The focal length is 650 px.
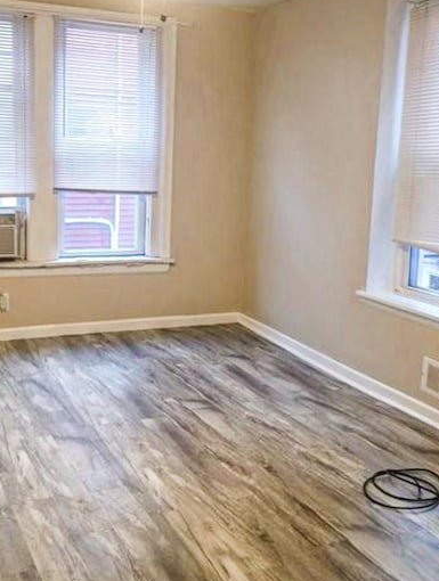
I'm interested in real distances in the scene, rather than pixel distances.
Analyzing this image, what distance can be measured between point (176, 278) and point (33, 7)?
7.28ft

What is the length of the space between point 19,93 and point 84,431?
2399mm

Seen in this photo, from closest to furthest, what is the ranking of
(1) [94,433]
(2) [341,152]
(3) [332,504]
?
(3) [332,504]
(1) [94,433]
(2) [341,152]

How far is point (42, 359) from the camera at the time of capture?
4203mm

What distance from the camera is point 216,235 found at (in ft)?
16.9

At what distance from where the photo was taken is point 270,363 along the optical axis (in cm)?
437

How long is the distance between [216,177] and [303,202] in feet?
2.85

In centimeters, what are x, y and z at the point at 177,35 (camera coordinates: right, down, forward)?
(-31, -189, 466)

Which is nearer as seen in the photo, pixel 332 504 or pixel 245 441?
pixel 332 504

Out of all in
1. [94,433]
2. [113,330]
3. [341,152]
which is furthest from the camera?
[113,330]

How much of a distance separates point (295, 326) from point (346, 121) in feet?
4.81

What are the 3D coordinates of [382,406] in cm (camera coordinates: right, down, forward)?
(91, 64, 374)

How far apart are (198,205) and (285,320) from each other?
112cm

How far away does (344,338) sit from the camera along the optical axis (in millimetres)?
4142

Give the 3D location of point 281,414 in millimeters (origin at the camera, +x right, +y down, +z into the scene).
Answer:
(325, 655, 3551)

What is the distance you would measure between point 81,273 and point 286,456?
2.30m

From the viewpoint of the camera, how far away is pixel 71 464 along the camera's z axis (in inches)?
113

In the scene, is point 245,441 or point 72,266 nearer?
point 245,441

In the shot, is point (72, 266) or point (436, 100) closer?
point (436, 100)

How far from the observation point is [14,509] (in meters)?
2.50

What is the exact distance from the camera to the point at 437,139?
11.3ft

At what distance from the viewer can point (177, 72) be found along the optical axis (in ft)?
15.5

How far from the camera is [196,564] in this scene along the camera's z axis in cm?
225
